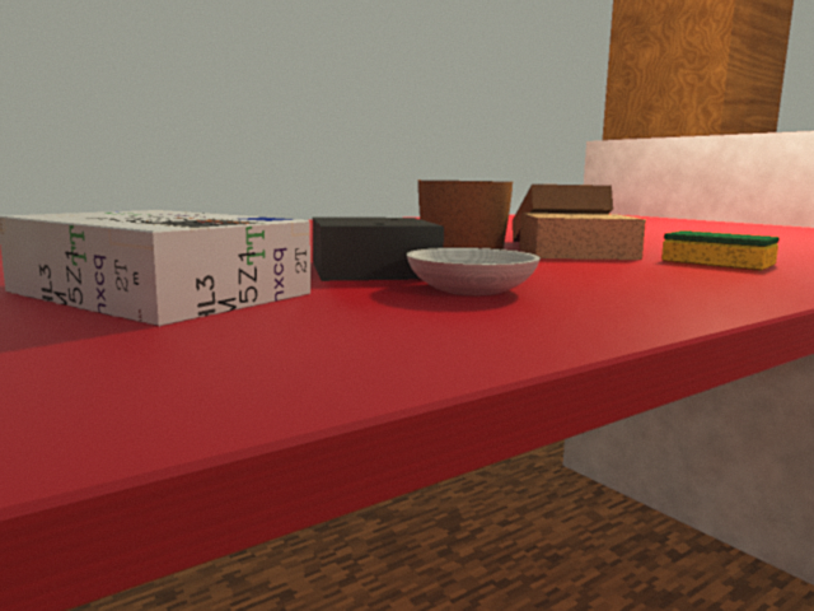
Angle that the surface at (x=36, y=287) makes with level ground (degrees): 90 degrees
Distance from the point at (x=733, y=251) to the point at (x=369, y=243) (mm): 327 mm
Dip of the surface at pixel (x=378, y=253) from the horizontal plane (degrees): 90 degrees
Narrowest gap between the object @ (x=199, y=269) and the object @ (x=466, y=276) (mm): 63 mm
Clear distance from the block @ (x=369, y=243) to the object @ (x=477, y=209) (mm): 83 mm
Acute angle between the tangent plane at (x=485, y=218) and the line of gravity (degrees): 6 degrees
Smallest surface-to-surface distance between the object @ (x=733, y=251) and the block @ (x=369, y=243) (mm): 234 mm
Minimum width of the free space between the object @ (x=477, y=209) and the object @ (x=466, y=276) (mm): 171 mm
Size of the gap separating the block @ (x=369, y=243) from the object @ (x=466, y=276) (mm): 5 mm
